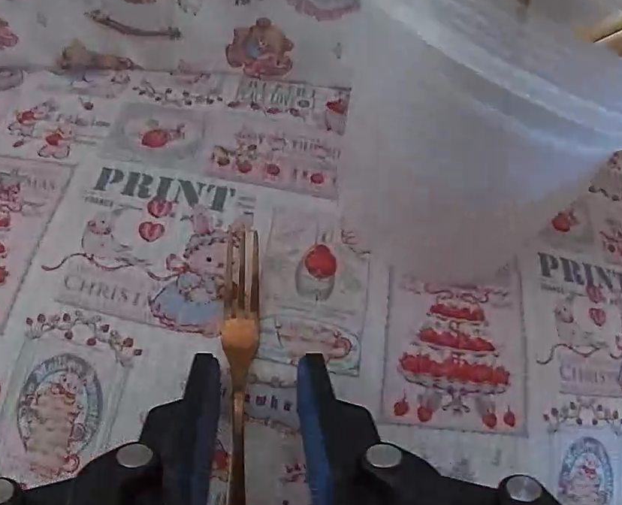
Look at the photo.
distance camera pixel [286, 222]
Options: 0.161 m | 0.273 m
0.161 m
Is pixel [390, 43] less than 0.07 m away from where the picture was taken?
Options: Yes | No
No
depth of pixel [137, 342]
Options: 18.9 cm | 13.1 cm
13.1 cm
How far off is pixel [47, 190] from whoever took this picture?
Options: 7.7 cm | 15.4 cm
15.4 cm
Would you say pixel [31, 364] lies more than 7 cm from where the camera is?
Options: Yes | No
Yes
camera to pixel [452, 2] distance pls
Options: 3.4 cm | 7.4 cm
7.4 cm
